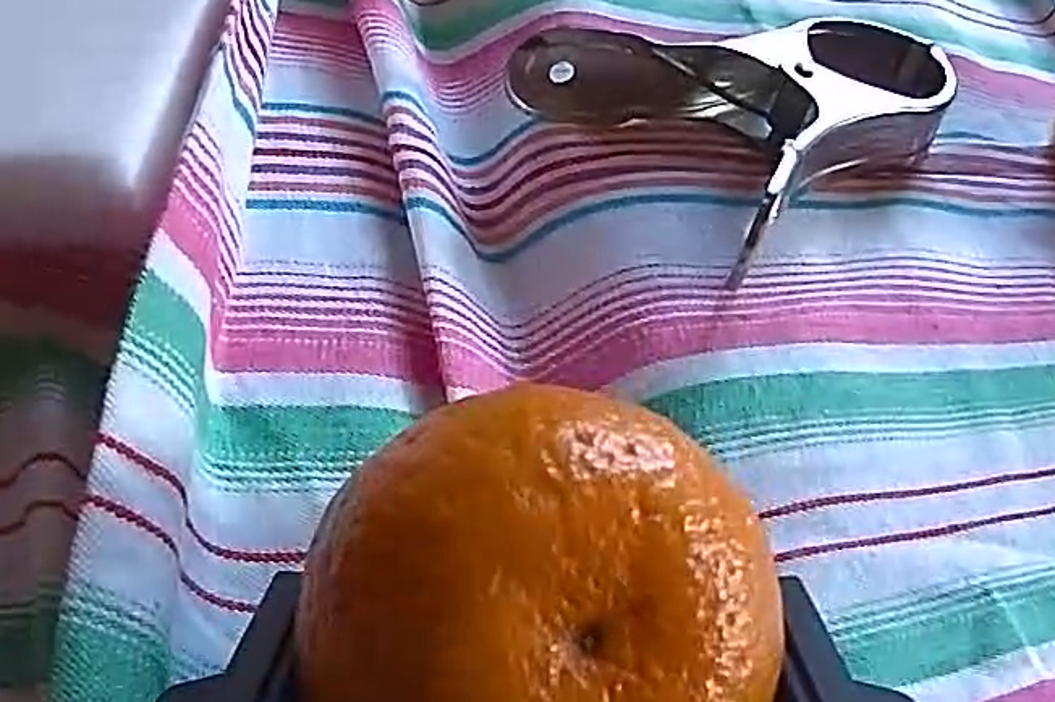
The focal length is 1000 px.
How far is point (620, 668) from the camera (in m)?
0.09
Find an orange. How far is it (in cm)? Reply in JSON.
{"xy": [542, 594], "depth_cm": 8.7}
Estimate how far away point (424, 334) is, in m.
0.16
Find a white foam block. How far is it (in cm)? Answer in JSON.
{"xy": [31, 105], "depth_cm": 13.7}
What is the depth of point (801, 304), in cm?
17.8
